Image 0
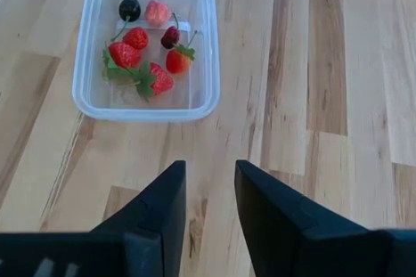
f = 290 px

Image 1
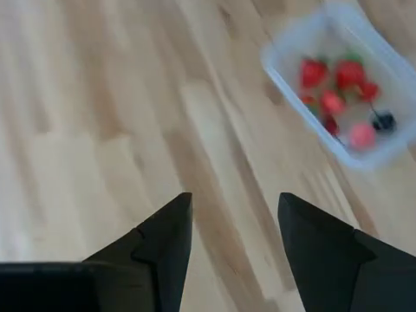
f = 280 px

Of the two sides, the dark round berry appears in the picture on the right.
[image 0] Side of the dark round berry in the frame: left.
